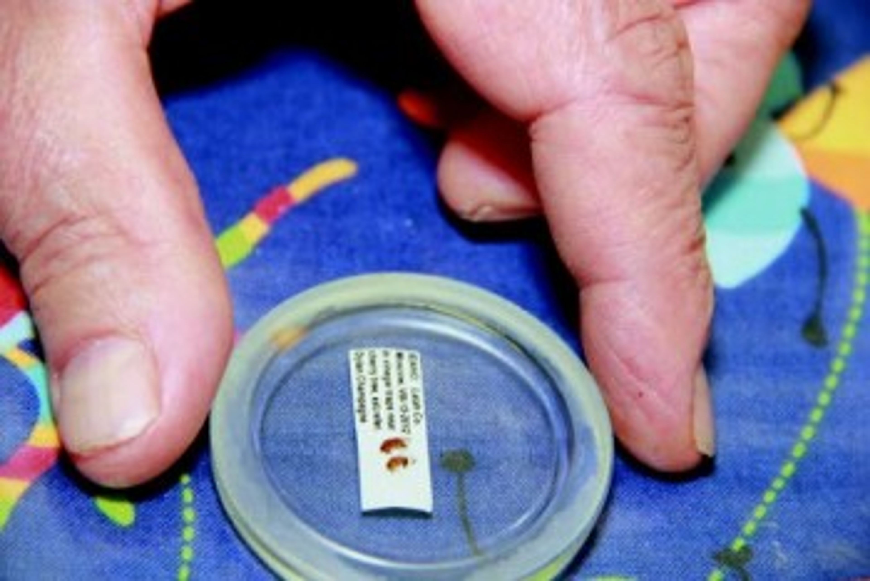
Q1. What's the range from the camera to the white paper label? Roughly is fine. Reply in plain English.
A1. From the viewpoint of this photo, the white paper label is 25 cm away.

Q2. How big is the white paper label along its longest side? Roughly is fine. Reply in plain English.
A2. The true length of the white paper label, not its pixel size, is 2 cm.

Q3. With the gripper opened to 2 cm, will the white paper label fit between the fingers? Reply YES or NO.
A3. YES

